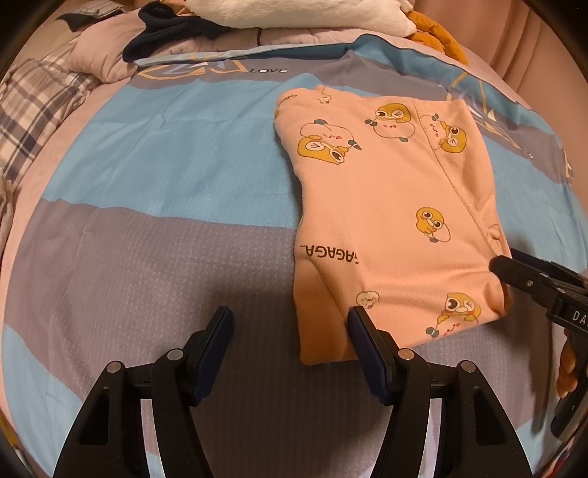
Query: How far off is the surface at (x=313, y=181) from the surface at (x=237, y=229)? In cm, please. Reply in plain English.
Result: About 5.8 cm apart.
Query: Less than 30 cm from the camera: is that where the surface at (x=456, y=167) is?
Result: yep
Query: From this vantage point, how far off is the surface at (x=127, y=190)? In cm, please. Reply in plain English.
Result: 15.4 cm from the camera.
